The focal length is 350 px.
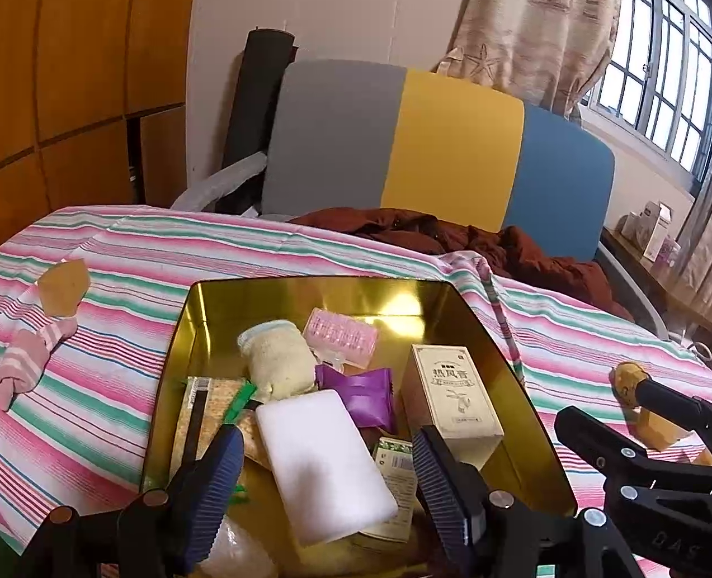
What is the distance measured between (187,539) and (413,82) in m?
1.119

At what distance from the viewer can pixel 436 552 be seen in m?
0.177

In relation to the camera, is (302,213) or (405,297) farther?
(302,213)

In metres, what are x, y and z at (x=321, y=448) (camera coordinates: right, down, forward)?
(-0.019, 0.091, 0.181)

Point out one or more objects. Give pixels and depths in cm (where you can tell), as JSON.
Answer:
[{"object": "gold tin tray", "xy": [201, 339], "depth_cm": 31.5}, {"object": "white sponge block", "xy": [324, 468], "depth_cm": 17.0}, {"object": "pink striped sock", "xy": [28, 356]}, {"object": "tan cardboard tag", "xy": [64, 289], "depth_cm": 31.3}]

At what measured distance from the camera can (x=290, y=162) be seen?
102.5cm

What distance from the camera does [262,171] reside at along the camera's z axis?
100.9 centimetres

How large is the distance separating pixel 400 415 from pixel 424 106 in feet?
3.080

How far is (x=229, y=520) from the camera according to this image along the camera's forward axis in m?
0.154

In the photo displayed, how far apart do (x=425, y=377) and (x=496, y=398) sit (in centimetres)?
8.7

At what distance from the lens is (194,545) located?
0.184 ft

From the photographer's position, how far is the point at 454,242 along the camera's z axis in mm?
904

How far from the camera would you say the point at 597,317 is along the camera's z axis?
0.512 metres

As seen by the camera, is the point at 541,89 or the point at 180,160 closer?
the point at 541,89

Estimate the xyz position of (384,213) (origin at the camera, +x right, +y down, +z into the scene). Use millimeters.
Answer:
(65, -169, 759)

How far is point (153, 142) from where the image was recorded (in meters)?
1.041

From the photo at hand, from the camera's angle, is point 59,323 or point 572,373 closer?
point 59,323

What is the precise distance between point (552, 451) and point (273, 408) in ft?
0.671
